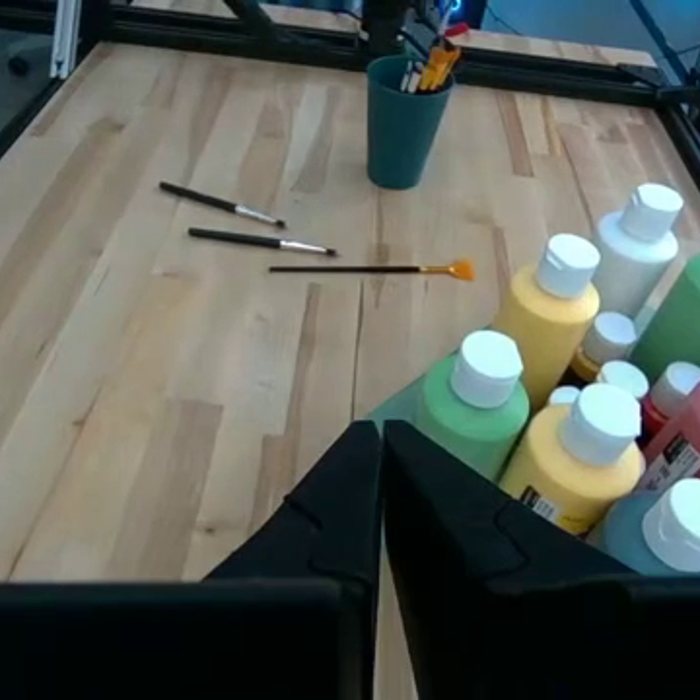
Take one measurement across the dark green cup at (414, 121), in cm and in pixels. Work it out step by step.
Real span: about 6.6 cm
Endpoints: (368, 121), (440, 121)
Span in pixels = 440 - 368 = 72 px
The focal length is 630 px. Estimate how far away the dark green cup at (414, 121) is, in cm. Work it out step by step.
Depth = focal length * real span / span in pixels = 630 * 6.6 / 72 = 57.8 cm
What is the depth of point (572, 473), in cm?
26.1
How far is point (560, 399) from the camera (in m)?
0.343
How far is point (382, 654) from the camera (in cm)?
33.8
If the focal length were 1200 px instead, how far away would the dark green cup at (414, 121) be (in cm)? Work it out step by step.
Depth = focal length * real span / span in pixels = 1200 * 6.6 / 72 = 110.0 cm
